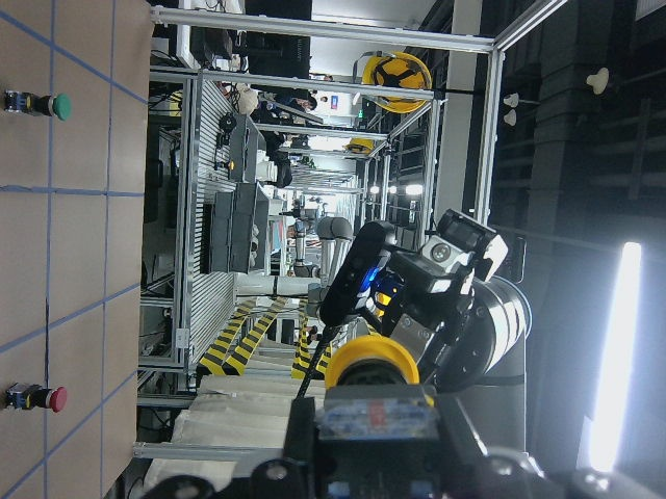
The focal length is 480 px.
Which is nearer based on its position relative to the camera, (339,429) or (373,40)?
(339,429)

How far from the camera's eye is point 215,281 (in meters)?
2.481

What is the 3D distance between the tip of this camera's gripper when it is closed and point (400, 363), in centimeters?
3.7

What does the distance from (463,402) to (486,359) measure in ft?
0.410

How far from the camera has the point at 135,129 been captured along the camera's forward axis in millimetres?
1192

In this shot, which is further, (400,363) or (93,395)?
(93,395)

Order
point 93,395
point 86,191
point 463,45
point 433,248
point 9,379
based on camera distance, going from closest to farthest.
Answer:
point 433,248 < point 9,379 < point 86,191 < point 93,395 < point 463,45

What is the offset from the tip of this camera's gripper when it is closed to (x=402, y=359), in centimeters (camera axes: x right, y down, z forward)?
(1.4, -1.4, 3.3)

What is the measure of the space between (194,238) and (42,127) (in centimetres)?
120.0

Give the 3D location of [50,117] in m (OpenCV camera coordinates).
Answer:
(-0.477, -0.223, 0.804)

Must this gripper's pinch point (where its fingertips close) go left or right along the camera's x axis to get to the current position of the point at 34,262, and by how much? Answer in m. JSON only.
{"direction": "left", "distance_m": 0.505}

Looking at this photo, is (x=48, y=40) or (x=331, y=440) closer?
(x=331, y=440)

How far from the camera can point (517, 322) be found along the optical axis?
1.363 feet

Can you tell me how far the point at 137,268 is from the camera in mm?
1282

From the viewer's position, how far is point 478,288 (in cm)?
32.6

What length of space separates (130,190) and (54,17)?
1.529 ft

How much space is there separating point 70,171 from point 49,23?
247 mm

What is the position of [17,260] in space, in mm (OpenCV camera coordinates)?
(-490, 14, 739)

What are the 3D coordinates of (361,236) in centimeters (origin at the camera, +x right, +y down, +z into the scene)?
(1.9, -1.1, 35.5)

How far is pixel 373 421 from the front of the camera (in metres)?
0.137

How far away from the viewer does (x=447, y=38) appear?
131.6 cm

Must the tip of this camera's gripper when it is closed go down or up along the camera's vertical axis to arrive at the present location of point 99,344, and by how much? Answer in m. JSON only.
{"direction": "down", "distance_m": 0.150}

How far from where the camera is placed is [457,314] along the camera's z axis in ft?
0.808

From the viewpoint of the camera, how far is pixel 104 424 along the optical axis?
1.131 metres

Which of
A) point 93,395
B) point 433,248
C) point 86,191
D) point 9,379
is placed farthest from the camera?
point 93,395

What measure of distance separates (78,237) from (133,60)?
0.477 metres

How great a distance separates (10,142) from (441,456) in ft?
2.605
